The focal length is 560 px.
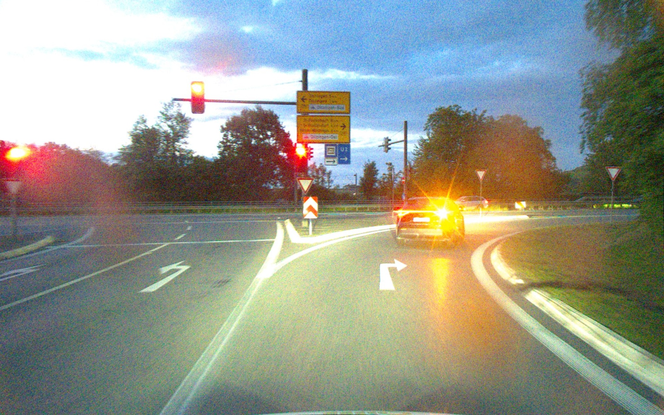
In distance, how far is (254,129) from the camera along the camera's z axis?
2689 inches

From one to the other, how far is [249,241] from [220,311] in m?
12.2

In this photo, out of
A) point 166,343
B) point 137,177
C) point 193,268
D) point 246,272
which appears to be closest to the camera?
point 166,343

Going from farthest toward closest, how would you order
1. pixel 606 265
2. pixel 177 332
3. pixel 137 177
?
1. pixel 137 177
2. pixel 606 265
3. pixel 177 332

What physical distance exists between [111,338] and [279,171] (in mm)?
57214

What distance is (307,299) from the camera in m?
8.73

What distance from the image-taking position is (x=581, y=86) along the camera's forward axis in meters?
16.7

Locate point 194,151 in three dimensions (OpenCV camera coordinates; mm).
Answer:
(-16435, -5733, 64390)

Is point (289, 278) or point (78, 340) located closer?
point (78, 340)

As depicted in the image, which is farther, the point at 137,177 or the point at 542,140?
the point at 542,140

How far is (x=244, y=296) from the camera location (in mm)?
9039

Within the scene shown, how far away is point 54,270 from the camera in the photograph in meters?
13.5

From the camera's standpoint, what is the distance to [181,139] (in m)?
61.9

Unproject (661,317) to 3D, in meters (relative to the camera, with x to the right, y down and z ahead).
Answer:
(4.44, 1.47, 7.64)

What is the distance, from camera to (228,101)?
84.0ft

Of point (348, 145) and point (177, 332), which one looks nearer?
point (177, 332)

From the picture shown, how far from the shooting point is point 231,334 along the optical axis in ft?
21.4

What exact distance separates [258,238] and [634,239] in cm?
1305

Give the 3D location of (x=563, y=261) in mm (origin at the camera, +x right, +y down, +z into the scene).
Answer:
(5732, 1386, 14187)

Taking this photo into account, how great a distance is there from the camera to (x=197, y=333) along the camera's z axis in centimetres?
659

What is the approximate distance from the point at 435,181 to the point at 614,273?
2361 inches

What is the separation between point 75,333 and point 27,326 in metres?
1.07

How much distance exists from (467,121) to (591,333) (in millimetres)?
67346
